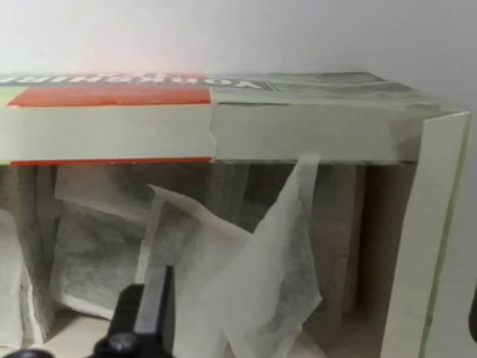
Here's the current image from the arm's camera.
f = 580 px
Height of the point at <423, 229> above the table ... 12 centimeters
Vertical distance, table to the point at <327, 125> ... 12 centimeters
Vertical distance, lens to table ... 31 centimeters
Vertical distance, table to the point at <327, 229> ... 6 centimeters
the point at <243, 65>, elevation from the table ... 0 centimeters
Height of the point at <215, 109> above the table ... 12 centimeters
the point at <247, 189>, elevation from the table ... 5 centimeters
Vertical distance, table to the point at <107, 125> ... 12 centimeters
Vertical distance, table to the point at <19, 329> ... 7 centimeters
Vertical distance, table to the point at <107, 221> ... 6 centimeters
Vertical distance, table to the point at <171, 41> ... 0 centimeters
